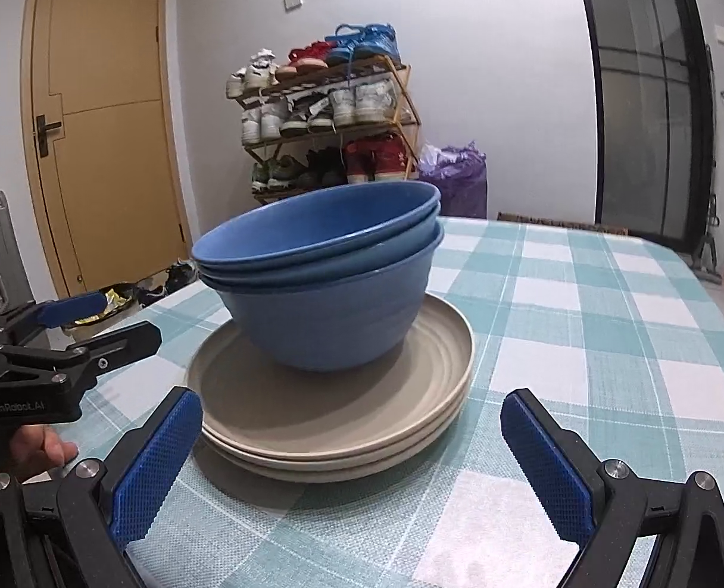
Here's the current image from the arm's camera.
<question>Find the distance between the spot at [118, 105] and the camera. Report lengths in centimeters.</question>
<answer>roughly 147.1cm</answer>
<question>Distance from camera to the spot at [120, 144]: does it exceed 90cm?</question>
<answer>yes</answer>
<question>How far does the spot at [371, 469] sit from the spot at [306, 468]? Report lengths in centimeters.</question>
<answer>roughly 3.1cm</answer>
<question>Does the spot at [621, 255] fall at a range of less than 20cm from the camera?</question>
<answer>no</answer>
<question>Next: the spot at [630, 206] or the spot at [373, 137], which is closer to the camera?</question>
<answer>the spot at [373, 137]</answer>
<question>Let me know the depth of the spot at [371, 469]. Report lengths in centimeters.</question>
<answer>roughly 16.2cm</answer>
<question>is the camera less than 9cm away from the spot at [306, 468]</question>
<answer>no</answer>
